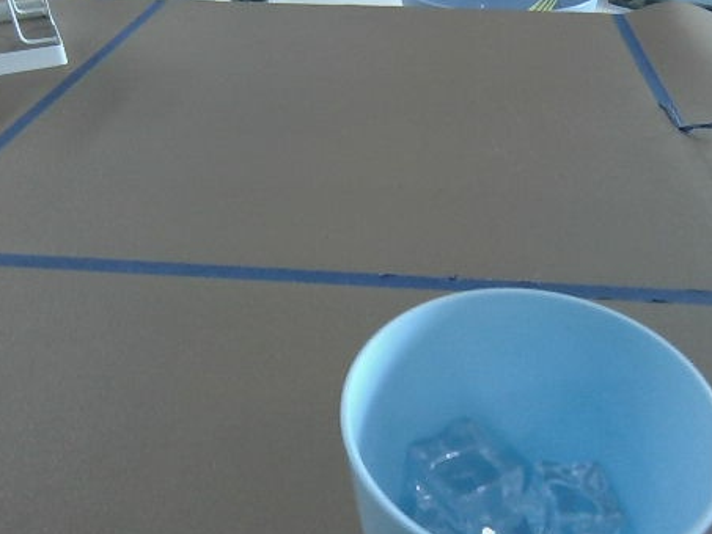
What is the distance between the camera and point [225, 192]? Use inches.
Around 15.4 in.
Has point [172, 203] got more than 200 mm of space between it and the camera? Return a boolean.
True
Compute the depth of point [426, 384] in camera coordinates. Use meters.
Around 0.185 m.
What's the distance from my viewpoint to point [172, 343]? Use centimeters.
Around 29.4 cm.
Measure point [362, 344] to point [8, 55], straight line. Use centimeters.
Around 39.0 cm.
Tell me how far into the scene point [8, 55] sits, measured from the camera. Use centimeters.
Around 53.2 cm.
